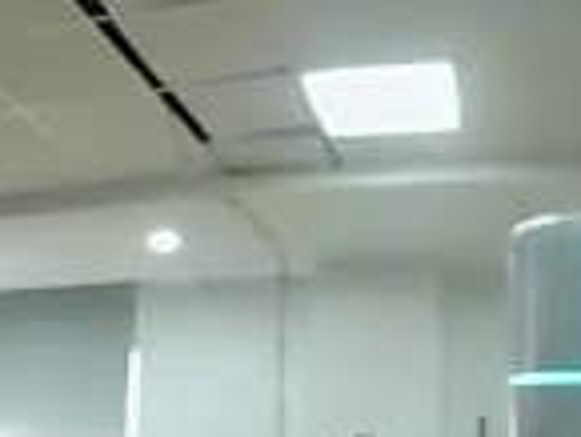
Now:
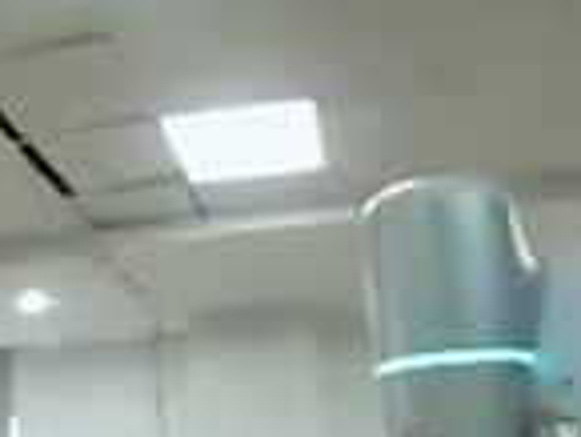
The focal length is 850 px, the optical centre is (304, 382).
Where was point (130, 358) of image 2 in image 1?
[254, 300]
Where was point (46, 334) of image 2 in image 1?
[172, 272]
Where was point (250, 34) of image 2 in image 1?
out of view
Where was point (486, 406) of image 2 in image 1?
out of view
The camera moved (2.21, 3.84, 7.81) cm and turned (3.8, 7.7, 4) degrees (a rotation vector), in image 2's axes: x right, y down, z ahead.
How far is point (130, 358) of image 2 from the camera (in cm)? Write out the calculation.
Match in image 1: (254, 300)
Lens distortion: small
With the camera's turn undone = (254, 300) rotated by (-3.8, -7.7, -4) degrees = (135, 363)
Parallax in x = 135 - 130 = 5 px, too small to triangulate
Estimated depth ≈ 507.2 cm
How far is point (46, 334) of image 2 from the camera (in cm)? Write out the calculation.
Match in image 1: (172, 272)
Lens distortion: too large to triangulate
Estimated depth ≈ 507.9 cm
